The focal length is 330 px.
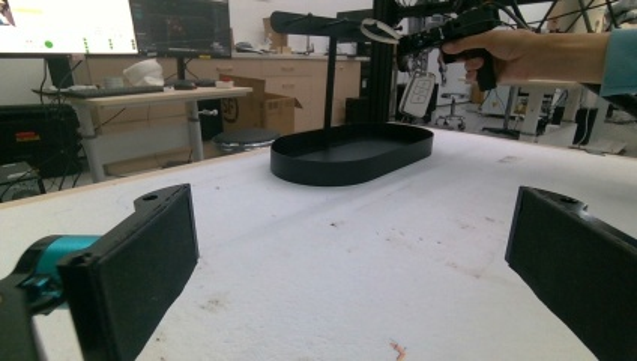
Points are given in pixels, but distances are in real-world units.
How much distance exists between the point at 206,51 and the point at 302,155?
5.446 ft

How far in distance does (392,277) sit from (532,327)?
0.081m

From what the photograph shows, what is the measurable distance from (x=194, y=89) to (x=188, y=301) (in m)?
1.627

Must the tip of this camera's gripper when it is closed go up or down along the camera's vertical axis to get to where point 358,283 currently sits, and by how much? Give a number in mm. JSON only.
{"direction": "down", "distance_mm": 60}

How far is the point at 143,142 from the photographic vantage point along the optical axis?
1799 mm

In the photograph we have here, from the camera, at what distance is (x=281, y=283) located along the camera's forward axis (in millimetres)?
213

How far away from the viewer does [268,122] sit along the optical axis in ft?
7.373

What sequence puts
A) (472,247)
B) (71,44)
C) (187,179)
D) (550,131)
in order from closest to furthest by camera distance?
(472,247), (187,179), (71,44), (550,131)

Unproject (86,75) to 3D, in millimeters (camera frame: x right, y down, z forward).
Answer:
(-1349, -607, 1877)

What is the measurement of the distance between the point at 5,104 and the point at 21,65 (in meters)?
0.292

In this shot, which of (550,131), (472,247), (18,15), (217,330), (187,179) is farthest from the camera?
(550,131)

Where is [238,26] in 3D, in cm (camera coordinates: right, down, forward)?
(-67.9, -129.7, 273.3)

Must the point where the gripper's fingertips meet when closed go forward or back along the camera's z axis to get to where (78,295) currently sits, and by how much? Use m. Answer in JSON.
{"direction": "back", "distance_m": 0.062}

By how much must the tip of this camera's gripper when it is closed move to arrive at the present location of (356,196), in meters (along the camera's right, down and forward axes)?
(0.032, 0.010, 0.241)

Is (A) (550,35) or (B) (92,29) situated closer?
(A) (550,35)

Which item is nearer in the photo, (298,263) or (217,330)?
(217,330)

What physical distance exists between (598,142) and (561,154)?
363.4 centimetres

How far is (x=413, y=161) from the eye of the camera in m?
0.472

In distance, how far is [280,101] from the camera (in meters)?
2.264

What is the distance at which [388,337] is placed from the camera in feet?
0.564

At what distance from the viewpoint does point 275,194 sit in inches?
14.01

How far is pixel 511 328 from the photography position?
17.8 centimetres

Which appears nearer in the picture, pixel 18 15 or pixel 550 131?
pixel 18 15

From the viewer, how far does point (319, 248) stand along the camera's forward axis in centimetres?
25.4

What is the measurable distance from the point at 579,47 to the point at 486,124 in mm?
3570

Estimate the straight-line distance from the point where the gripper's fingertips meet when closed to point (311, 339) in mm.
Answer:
95

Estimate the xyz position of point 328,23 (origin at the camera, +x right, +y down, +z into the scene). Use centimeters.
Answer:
(1.3, -21.5, 44.5)
